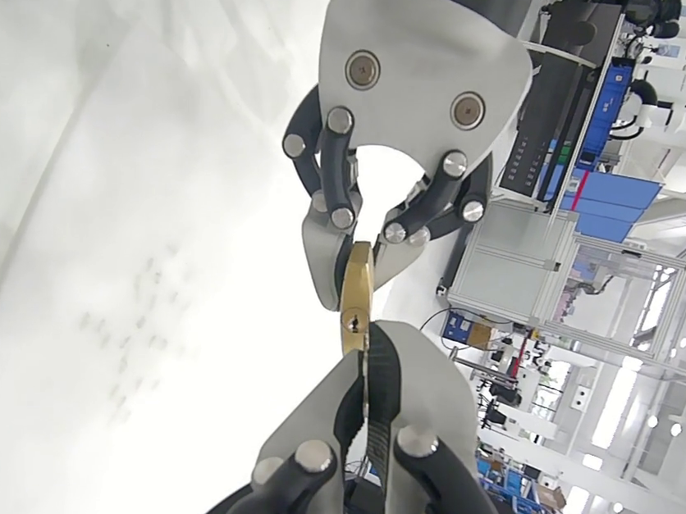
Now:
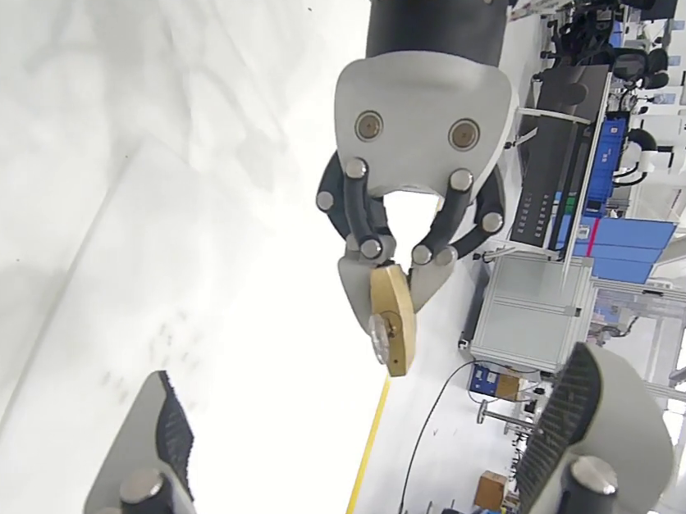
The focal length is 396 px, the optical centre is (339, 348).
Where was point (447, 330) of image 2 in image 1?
[427, 275]
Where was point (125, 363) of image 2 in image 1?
[107, 302]
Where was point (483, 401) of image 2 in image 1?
[454, 347]
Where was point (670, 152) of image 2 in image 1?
[670, 109]
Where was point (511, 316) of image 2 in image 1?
[491, 265]
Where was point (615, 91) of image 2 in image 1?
[623, 36]
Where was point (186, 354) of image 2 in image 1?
[176, 294]
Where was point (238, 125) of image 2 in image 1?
[244, 18]
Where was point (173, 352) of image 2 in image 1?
[161, 291]
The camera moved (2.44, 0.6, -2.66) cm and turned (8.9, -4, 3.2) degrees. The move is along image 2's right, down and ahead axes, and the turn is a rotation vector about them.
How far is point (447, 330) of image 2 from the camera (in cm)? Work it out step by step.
Match in image 1: (427, 275)
Lens distortion: small
Without the rotation = (427, 275) rotated by (-8.9, 4, -3.2) degrees = (452, 331)
Parallax in x = 452 − 447 = 5 px, too small to triangulate
Estimated depth ≈ 309.5 cm
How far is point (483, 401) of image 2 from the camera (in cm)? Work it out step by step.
Match in image 1: (454, 347)
Lens distortion: small
Without the rotation = (454, 347) rotated by (-8.9, 4, -3.2) degrees = (488, 402)
Parallax in x = 488 − 483 = 5 px, too small to triangulate
Estimated depth ≈ 436.2 cm
